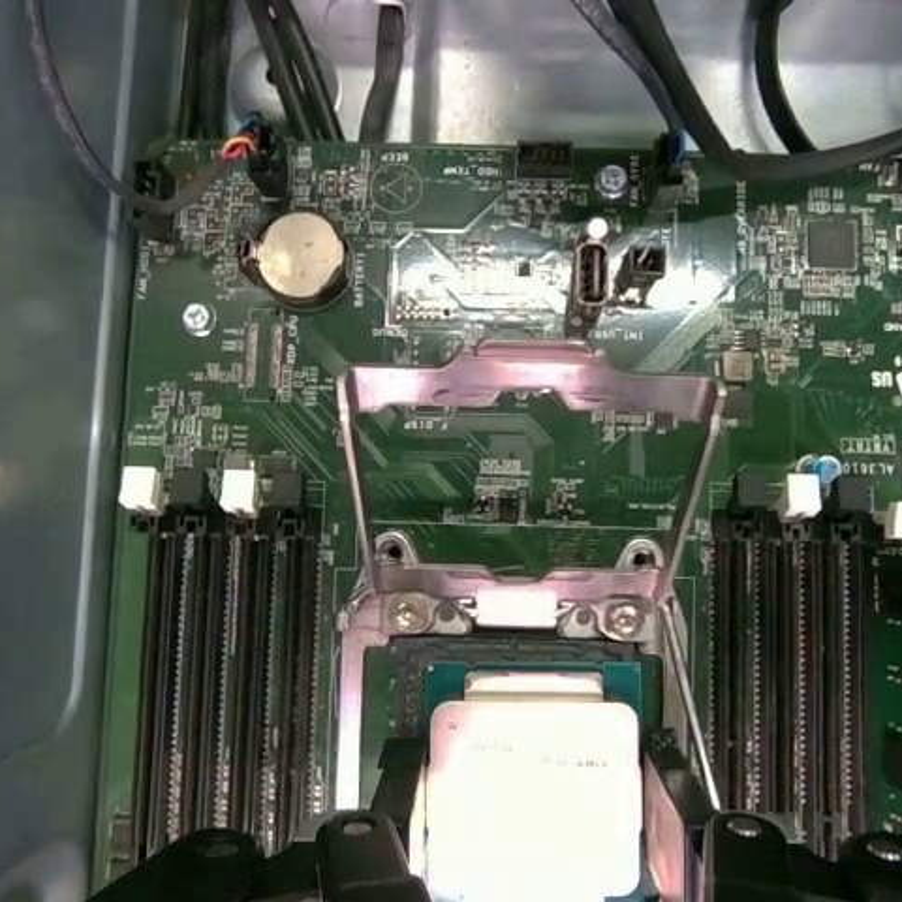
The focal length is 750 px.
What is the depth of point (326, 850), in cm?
9.9
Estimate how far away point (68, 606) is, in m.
0.15
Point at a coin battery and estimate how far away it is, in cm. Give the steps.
Position in the image: (301, 256)
Edges: (264, 222), (337, 295)
Size in the image = √((337 − 264)² + (295 − 222)²) = 103 px
Actual size ≈ 2.3 cm
Depth = focal length × actual size ÷ size in the image = 750 × 2.3 ÷ 103 = 16.7 cm
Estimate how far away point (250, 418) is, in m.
0.17
